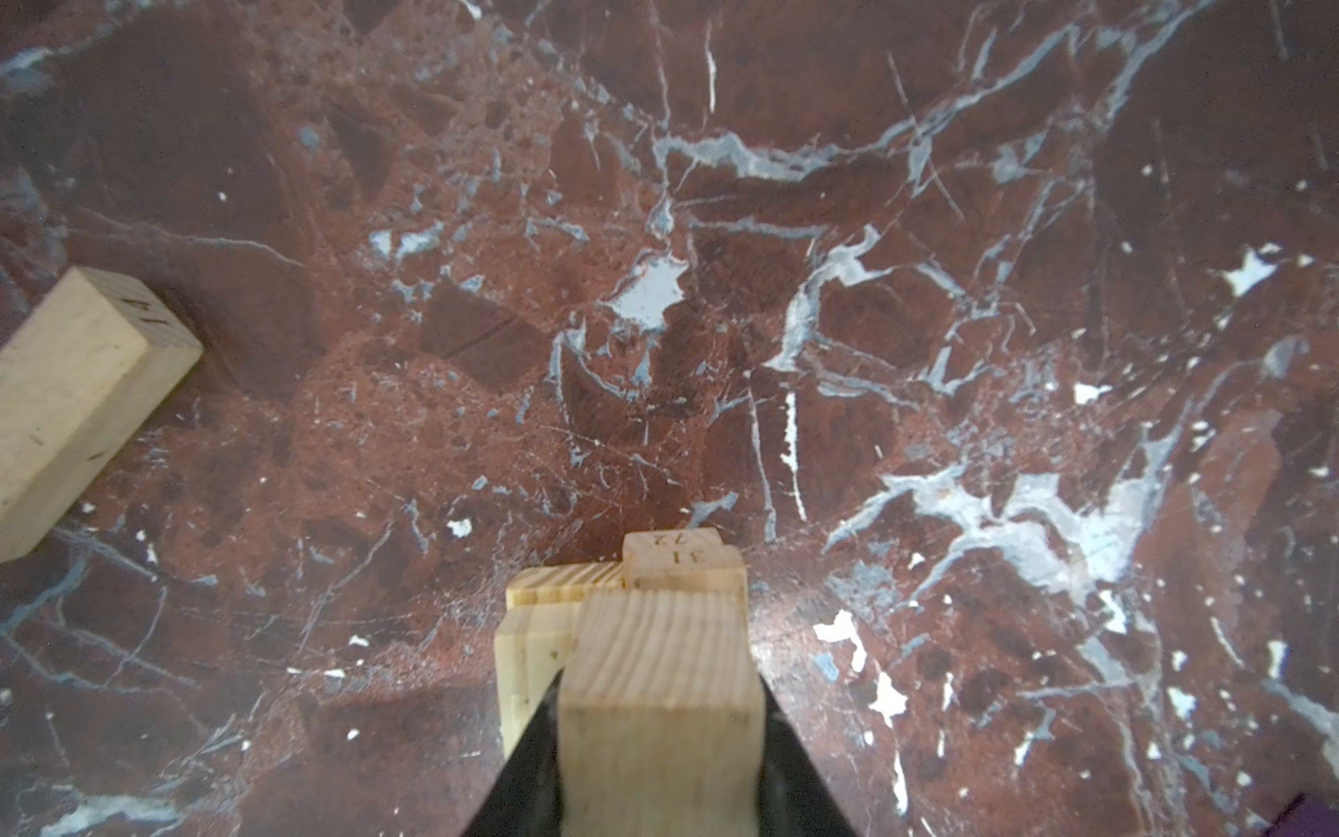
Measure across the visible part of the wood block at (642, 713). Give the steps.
Physical span ≈ 3.0 cm
Endpoints: (558, 713), (764, 713)
Span in the image = 764 - 558 = 206 px
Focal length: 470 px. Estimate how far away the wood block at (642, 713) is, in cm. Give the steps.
Depth = focal length × physical span / span in the image = 470 × 3.0 / 206 = 6.8 cm
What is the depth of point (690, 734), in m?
0.069
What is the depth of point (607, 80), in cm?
12.1
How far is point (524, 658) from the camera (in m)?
0.102
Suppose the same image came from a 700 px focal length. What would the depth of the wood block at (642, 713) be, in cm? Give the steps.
Depth = focal length × physical span / span in the image = 700 × 3.0 / 206 = 10.2 cm
